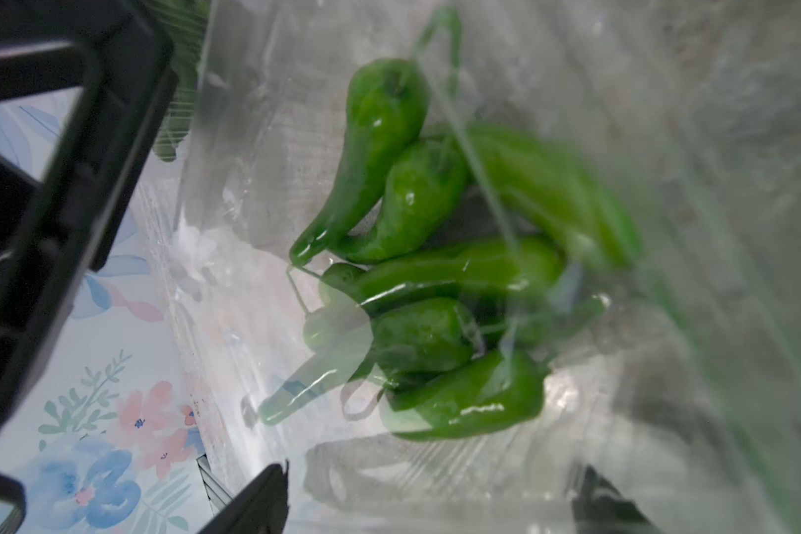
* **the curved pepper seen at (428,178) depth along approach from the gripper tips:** 38 mm
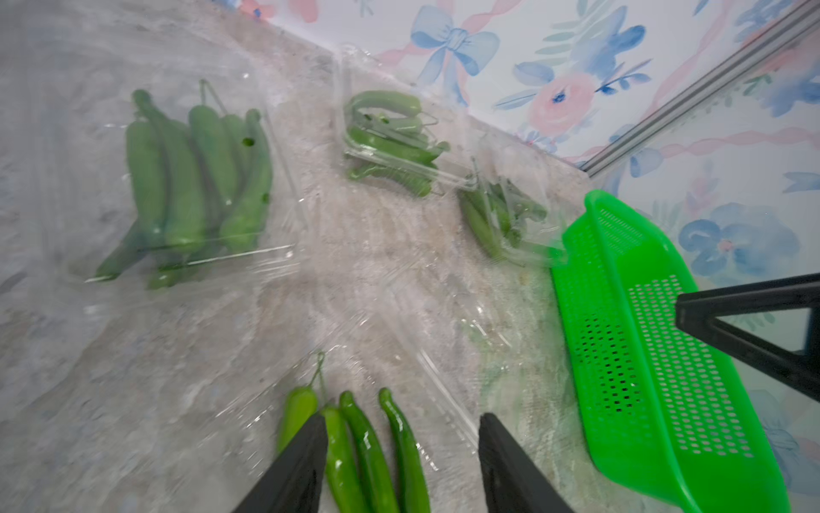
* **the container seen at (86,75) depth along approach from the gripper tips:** 201 mm
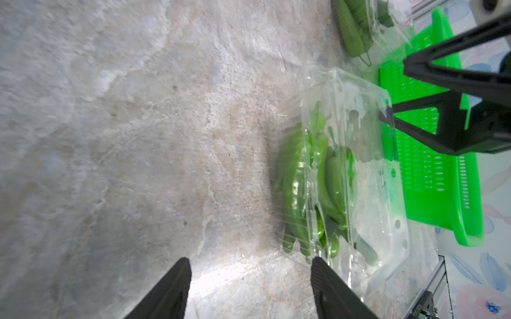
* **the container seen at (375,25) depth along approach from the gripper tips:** 255 mm
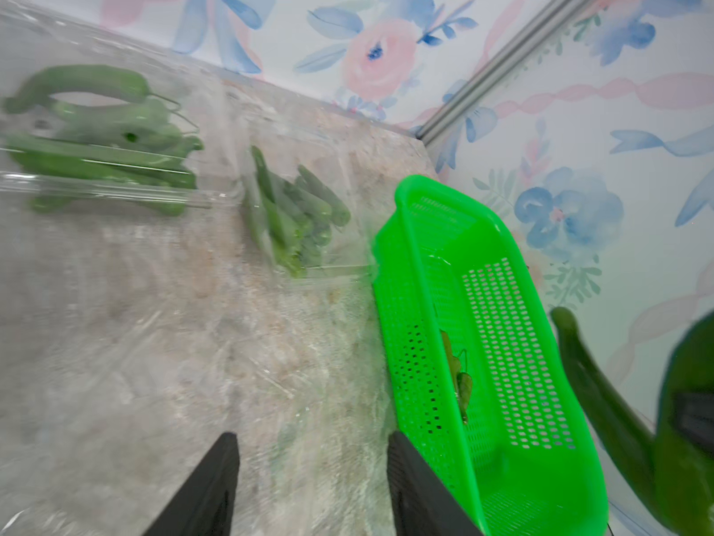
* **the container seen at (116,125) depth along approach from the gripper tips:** 192 mm
